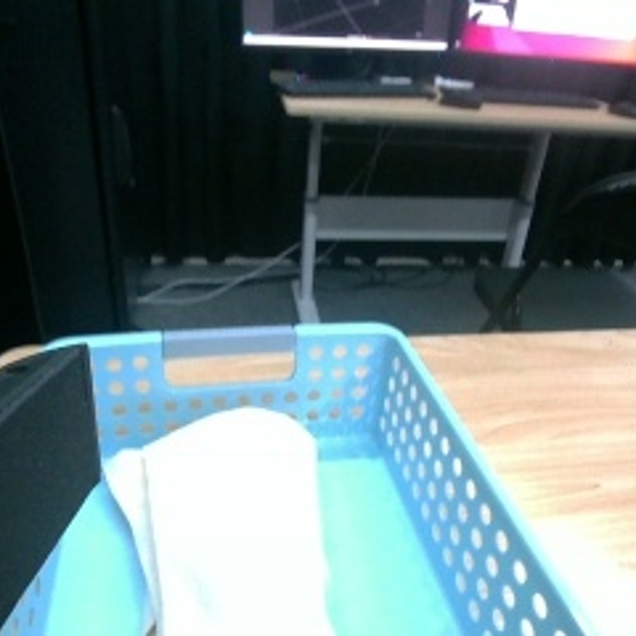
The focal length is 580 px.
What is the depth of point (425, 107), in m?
1.444
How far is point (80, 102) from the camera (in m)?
1.278
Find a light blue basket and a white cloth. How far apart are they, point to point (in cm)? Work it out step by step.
Light blue basket: pixel (433, 552), depth ≈ 30.4 cm
White cloth: pixel (213, 491), depth ≈ 28.0 cm
Offset in the image plane ≈ 11.9 cm
Depth offset = 30.4 - 28.0 = 2.4 cm
Total distance = sqrt(offset in the image plane^2 + depth offset^2) = sqrt(11.9^2 + 2.4^2) = 12.1 cm
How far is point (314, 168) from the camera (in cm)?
177.8
